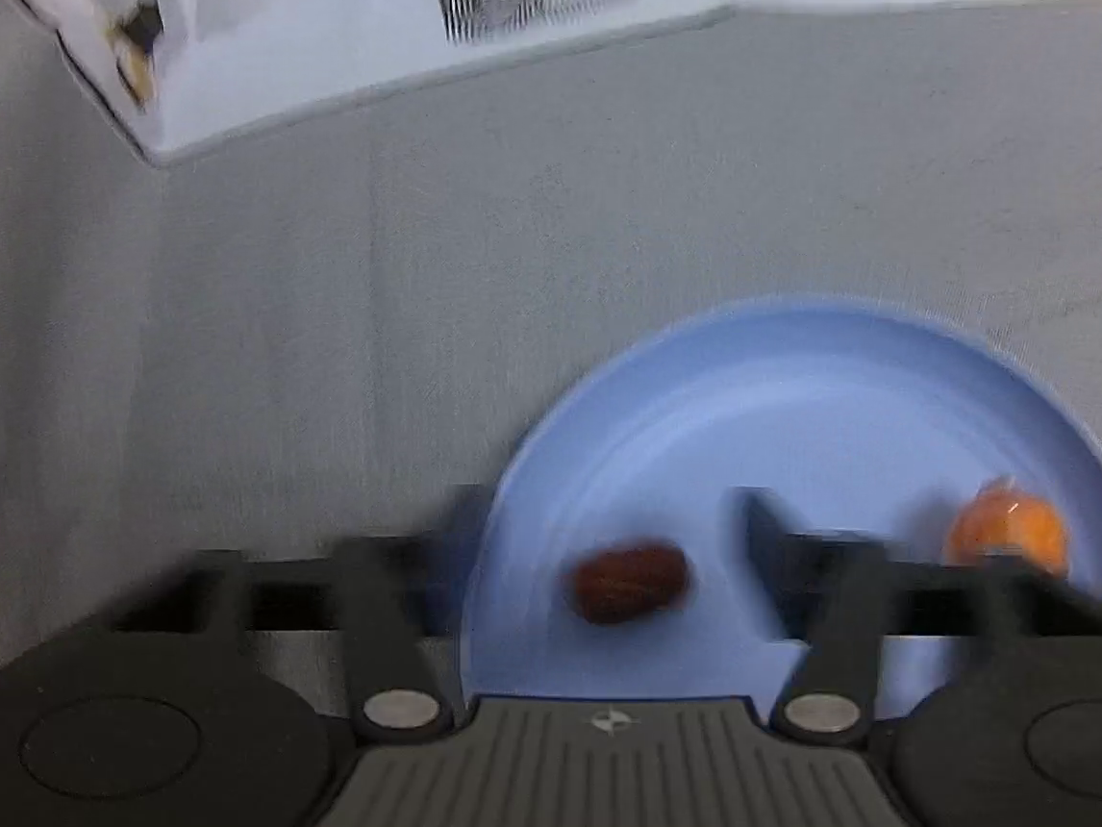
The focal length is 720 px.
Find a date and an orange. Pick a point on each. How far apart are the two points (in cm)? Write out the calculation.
Date: pixel (629, 582), depth ≈ 18.2 cm
Orange: pixel (1009, 529), depth ≈ 16.3 cm
Gap in the image plane ≈ 10.2 cm
Depth gap = 18.2 − 16.3 = 1.9 cm
Distance = √(gap in the image plane² + depth gap²) = √(10.2² + 1.9²) = 10.4 cm
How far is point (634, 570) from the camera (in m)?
0.184
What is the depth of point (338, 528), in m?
0.208
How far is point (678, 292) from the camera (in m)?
0.253
